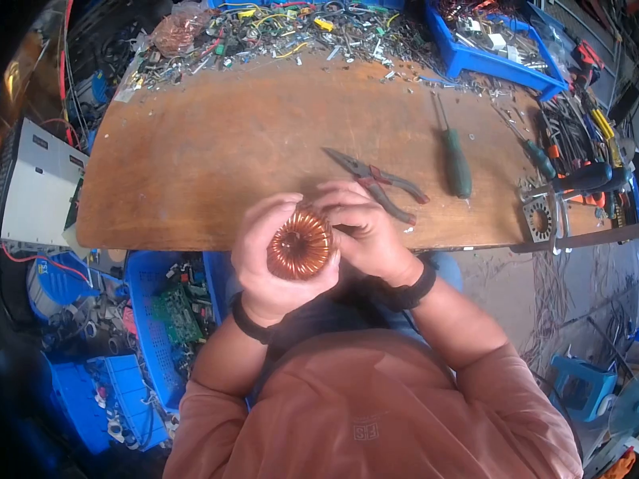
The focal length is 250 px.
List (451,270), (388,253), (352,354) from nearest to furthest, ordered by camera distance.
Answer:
(388,253)
(352,354)
(451,270)

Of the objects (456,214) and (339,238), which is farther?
(456,214)

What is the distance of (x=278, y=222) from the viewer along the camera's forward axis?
0.17m

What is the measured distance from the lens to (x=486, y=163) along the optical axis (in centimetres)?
32.5

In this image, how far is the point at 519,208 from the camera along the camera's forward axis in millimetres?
313

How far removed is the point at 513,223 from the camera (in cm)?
31.2

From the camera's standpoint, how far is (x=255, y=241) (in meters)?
0.17

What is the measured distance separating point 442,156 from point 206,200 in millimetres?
358

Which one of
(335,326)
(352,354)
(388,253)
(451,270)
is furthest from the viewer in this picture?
(451,270)

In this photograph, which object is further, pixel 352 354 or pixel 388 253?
pixel 352 354

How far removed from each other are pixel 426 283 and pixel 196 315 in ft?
2.65

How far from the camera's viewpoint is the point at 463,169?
295 millimetres

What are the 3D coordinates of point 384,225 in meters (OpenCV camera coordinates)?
(0.068, -0.015, 0.250)

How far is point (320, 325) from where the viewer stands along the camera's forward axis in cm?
45.9

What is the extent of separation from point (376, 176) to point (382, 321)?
11.22 inches

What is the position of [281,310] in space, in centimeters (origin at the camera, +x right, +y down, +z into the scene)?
(-3.7, 6.7, 22.4)

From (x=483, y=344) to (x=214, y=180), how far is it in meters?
0.44

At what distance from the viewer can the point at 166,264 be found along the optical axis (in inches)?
40.70

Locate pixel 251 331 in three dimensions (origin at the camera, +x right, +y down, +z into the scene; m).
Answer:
(-0.076, 0.100, 0.248)

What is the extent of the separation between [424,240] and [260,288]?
0.23 m

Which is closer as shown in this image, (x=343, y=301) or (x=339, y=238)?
(x=339, y=238)

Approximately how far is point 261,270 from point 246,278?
0.01 metres

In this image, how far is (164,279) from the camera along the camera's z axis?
91.2cm
